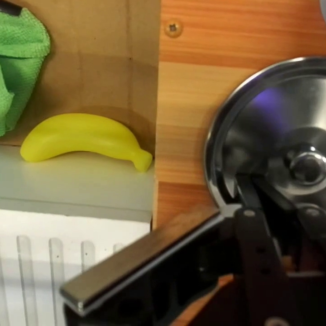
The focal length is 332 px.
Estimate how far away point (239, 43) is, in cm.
15.1
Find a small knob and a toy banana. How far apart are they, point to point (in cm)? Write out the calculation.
Small knob: pixel (309, 167), depth ≈ 16.5 cm
Toy banana: pixel (79, 136), depth ≈ 25.3 cm
Difference across the image ≈ 14.8 cm
Depth difference = 25.3 − 16.5 = 8.8 cm
Total distance = √(difference across the image² + depth difference²) = √(14.8² + 8.8²) = 17.2 cm
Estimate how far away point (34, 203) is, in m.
0.195
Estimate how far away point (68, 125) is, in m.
0.252
